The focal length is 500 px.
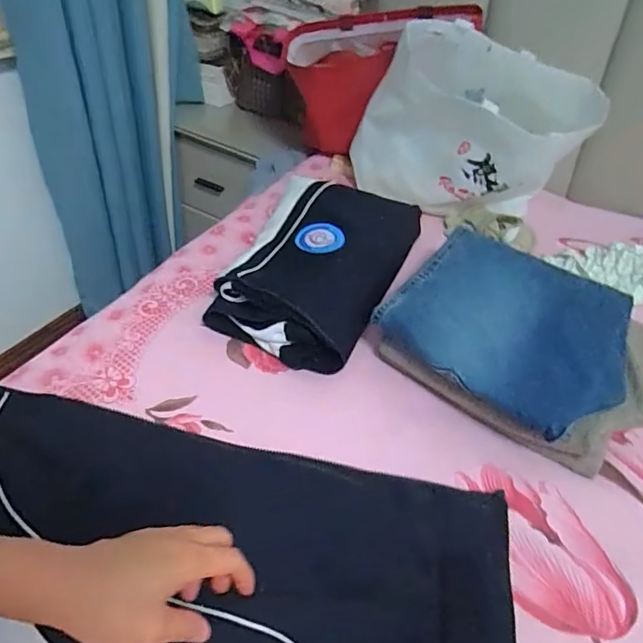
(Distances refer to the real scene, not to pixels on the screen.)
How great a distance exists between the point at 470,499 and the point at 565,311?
0.811 ft

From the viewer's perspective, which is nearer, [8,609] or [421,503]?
[8,609]

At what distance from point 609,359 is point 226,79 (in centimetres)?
99.0

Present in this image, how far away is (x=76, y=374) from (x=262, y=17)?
2.691 feet

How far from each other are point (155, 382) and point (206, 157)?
2.268ft

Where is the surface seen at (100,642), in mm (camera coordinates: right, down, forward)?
(-143, 208, 322)

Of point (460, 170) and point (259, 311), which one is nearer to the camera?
point (259, 311)

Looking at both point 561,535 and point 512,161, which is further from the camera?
point 512,161

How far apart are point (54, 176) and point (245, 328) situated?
46.32 inches

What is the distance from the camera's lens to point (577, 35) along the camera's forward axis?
1144mm

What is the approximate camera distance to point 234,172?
1076 millimetres

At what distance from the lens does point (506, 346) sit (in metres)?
0.569

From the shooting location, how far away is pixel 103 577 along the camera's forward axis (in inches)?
12.73

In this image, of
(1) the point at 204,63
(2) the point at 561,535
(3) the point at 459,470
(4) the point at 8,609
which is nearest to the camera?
(4) the point at 8,609

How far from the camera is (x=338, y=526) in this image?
47.1cm

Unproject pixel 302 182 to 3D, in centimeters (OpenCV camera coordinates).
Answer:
(-2.8, -20.7, 74.3)

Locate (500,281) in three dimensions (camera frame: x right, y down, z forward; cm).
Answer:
(22.4, -5.0, 62.4)

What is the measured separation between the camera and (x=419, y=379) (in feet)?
1.947

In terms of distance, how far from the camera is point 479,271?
636 millimetres

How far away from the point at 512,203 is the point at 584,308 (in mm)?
339

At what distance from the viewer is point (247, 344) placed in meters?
0.623

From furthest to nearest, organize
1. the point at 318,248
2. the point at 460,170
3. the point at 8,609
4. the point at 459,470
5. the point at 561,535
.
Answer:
the point at 460,170 → the point at 318,248 → the point at 459,470 → the point at 561,535 → the point at 8,609

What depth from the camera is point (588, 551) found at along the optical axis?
48.0cm
